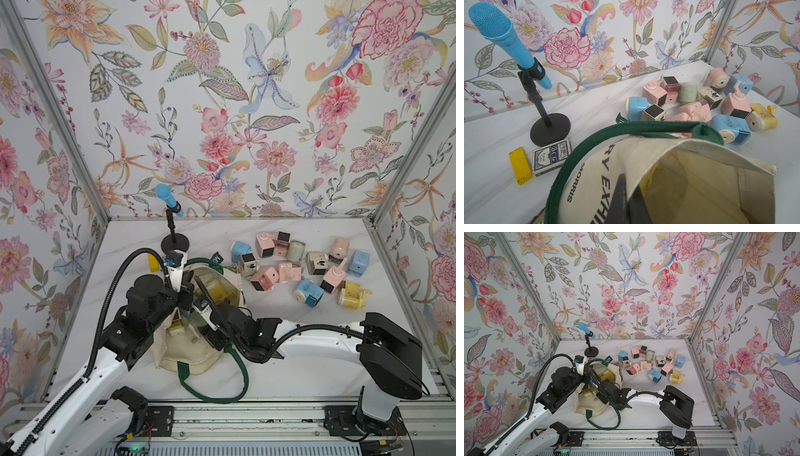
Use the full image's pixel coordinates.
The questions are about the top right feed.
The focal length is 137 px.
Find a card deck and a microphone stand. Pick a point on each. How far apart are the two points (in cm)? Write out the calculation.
Card deck: at (551, 157), depth ≈ 34.5 cm
Microphone stand: at (549, 129), depth ≈ 40.2 cm
Difference across the image ≈ 6.7 cm
Depth difference = 40.2 − 34.5 = 5.7 cm
Straight-line distance = √(difference across the image² + depth difference²) = √(6.7² + 5.7²) = 8.8 cm
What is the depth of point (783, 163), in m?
0.37
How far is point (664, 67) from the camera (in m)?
0.73
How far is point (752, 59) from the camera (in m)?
0.63
